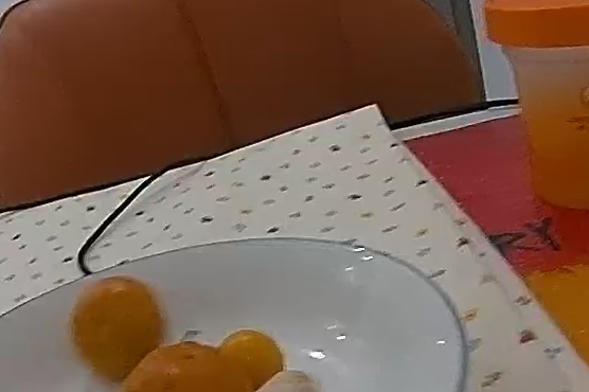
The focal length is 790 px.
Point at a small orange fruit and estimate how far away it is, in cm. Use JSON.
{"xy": [119, 321], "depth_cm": 30.5}
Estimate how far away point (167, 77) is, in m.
0.734
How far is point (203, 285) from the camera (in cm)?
33.3
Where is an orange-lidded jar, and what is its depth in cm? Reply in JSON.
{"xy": [584, 39], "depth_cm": 32.0}
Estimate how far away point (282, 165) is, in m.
0.536
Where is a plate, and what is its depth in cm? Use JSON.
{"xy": [354, 316], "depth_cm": 28.3}
